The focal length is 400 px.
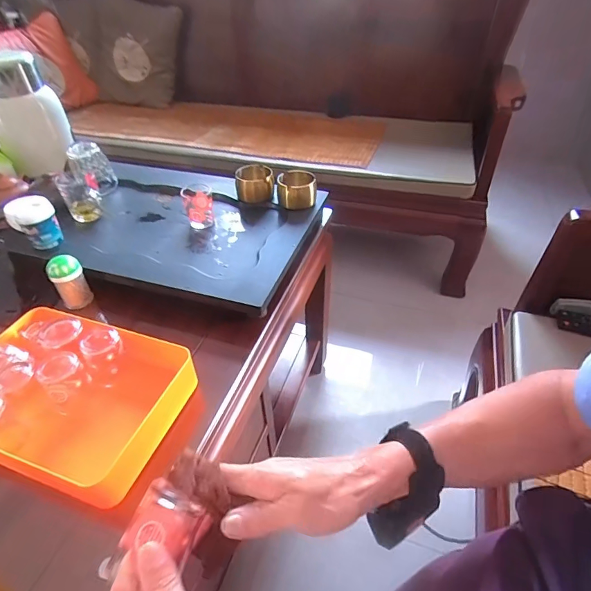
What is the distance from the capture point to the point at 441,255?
148.3 cm

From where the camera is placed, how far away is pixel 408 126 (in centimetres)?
155.9

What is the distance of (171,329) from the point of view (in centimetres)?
70.1

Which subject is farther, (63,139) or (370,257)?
(370,257)

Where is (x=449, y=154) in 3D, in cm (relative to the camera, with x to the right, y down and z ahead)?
(50.6, -46.3, 132.1)

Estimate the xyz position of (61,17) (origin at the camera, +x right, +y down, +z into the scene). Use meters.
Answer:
(-1.063, -1.265, 1.828)

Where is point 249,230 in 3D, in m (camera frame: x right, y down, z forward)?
(-0.087, -0.123, 0.763)

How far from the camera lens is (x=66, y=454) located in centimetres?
49.5

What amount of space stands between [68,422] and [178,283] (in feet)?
0.79

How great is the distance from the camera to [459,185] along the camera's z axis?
1.19 meters

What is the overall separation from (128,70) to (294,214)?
1521 millimetres

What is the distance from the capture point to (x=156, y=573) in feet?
0.90

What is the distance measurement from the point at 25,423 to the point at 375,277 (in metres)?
1.19

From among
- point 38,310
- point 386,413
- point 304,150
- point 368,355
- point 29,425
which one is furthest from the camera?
point 368,355

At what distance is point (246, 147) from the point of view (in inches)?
56.88

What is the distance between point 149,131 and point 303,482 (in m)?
1.59

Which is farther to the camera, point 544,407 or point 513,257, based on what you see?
point 513,257

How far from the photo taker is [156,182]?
0.91 metres

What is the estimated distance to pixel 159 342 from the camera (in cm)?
53.7

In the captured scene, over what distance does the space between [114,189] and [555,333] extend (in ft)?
3.11

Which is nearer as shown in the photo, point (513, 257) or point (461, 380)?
point (461, 380)

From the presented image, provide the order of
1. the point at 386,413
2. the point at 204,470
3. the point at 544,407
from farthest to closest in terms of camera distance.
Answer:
1. the point at 386,413
2. the point at 544,407
3. the point at 204,470

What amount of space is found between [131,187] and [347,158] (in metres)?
0.75
